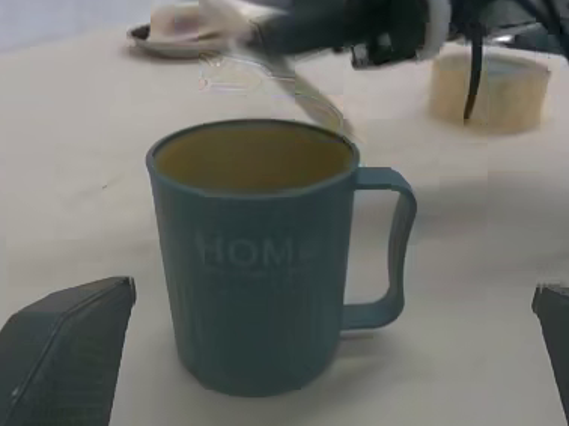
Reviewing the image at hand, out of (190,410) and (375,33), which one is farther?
(375,33)

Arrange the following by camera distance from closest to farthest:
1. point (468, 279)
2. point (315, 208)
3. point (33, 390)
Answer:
point (33, 390), point (315, 208), point (468, 279)

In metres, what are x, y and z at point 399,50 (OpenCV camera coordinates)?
(0.065, -0.091, 0.339)

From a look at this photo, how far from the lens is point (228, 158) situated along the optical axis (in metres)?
0.26

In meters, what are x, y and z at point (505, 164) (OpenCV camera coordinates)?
(0.162, -0.035, 0.437)

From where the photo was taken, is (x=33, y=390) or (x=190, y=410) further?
(x=190, y=410)

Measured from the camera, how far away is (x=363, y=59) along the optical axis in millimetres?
349

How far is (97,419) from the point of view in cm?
8.2

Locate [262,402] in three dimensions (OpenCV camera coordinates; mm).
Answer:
(-8, 74, 225)

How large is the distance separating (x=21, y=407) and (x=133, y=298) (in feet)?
0.14

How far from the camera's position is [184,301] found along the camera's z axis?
0.22 metres

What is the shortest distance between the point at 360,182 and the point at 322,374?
0.08 m

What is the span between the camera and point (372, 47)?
338 mm

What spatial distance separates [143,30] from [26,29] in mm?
143

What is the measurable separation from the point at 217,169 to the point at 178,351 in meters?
0.08

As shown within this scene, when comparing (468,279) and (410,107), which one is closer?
(468,279)

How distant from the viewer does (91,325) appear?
8.0 cm

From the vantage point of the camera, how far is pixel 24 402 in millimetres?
62

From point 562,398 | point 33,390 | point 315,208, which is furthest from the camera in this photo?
point 315,208

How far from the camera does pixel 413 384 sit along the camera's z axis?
0.764 ft

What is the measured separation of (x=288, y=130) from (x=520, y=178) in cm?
22.7

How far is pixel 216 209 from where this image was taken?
195 millimetres

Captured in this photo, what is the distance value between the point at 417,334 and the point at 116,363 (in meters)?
0.19
